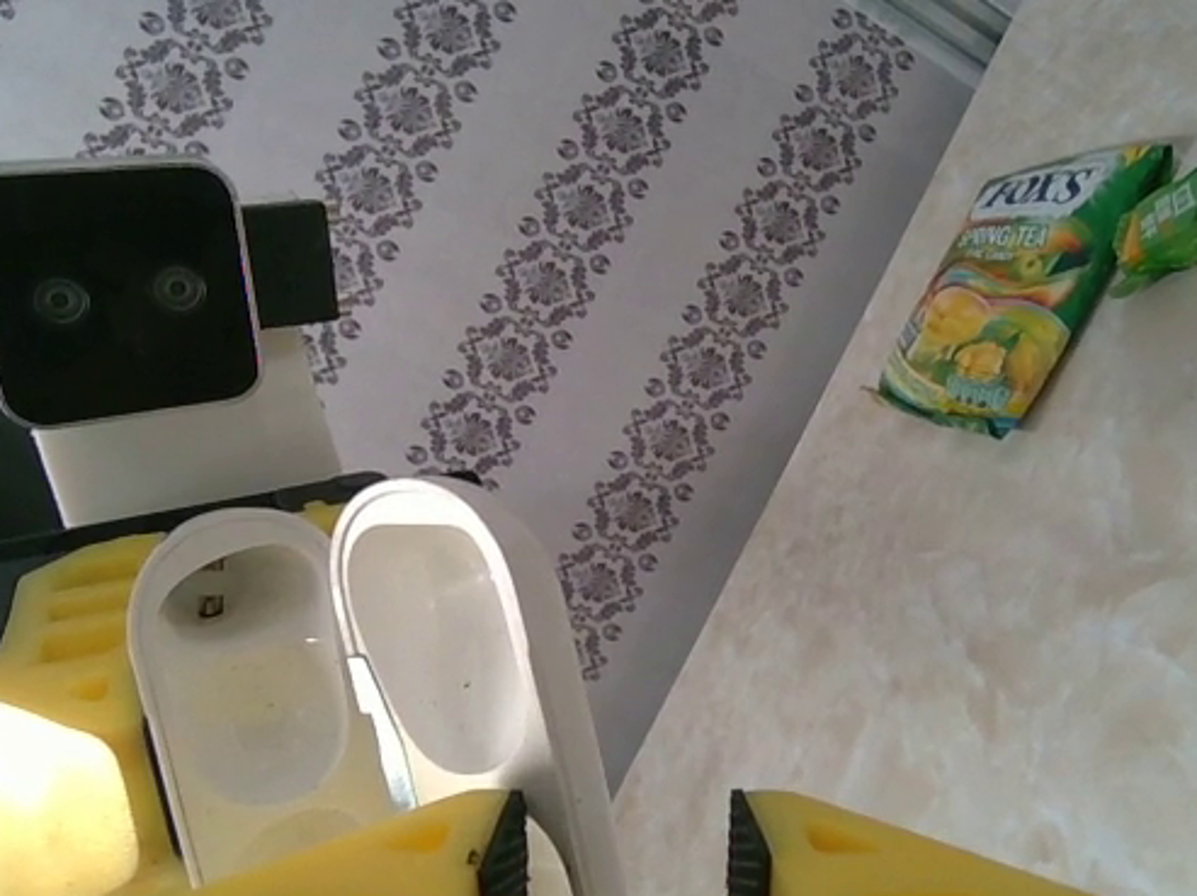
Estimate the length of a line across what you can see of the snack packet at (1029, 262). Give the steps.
Physical span ≈ 14.7 cm
Edge pixels: (940, 421), (1093, 150)
Span in the image = √((1093 − 940)² + (421 − 150)²) = 311 px
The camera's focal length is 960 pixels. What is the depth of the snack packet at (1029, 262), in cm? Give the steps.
Depth = focal length × physical span ÷ span in the image = 960 × 14.7 ÷ 311 = 45.4 cm
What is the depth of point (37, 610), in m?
0.123
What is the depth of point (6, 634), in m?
0.116
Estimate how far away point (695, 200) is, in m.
0.689
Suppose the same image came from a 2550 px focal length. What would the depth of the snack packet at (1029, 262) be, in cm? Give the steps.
Depth = focal length × physical span ÷ span in the image = 2550 × 14.7 ÷ 311 = 120.5 cm
